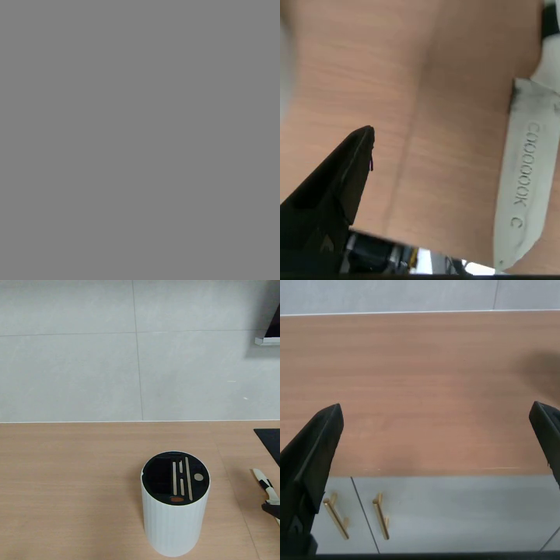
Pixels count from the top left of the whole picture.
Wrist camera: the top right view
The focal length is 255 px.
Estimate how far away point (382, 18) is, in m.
0.26
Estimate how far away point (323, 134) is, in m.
0.25
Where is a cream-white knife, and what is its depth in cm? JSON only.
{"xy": [528, 186], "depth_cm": 22.7}
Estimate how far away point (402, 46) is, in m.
0.26
